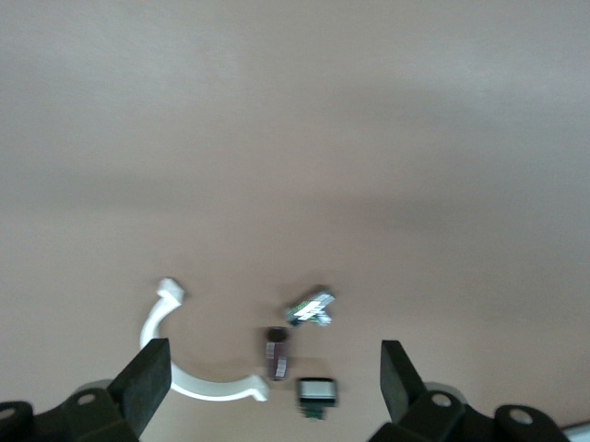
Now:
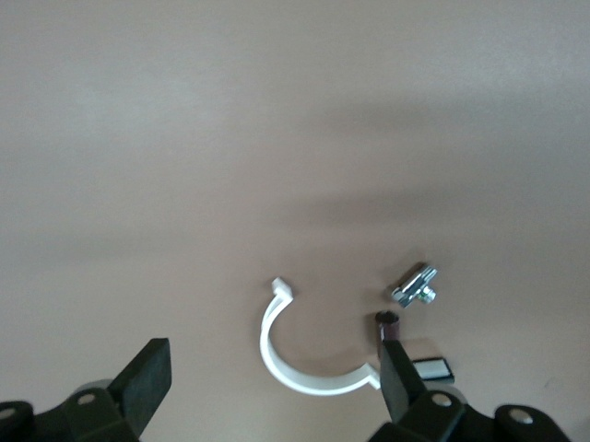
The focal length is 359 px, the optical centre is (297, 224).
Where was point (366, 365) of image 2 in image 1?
[253, 376]
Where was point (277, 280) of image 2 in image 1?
[167, 280]
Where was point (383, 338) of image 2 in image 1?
[272, 352]
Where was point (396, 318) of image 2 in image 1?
[289, 335]
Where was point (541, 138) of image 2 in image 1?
[457, 181]
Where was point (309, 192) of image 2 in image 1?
[210, 196]
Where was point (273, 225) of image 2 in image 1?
[169, 223]
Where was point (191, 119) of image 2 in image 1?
[85, 95]
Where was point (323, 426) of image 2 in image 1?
[205, 428]
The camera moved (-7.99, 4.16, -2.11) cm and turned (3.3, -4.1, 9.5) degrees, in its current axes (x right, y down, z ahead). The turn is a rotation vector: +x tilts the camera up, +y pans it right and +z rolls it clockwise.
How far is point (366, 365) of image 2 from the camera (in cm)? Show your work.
Same point in image 1: (253, 376)
Lens distortion: small
Without the rotation = (253, 376) rotated by (-3.3, 4.1, -9.5) degrees = (306, 404)
Parallax in x = 306 - 366 = -60 px
Pixels from centre = 306 - 297 = 9 px
Depth = (focal length * move right - pixels from centre * move ahead) / parallax = (359 * (-7.99) - 9 * (-2.11)) / (-60) = (-2868.41 - (-18.99)) / (-60) = -2849.42 / (-60) = 47.5 cm
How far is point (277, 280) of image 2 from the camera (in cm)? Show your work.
Same point in image 1: (167, 280)
Lens distortion: small
Without the rotation = (167, 280) rotated by (-3.3, 4.1, -9.5) degrees = (206, 318)
Parallax in x = 206 - 277 = -71 px
Pixels from centre = 206 - 297 = -91 px
Depth = (focal length * move right - pixels from centre * move ahead) / parallax = (359 * (-7.99) - (-91) * (-2.11)) / (-71) = (-2868.41 - 192.01) / (-71) = -3060.42 / (-71) = 43.1 cm
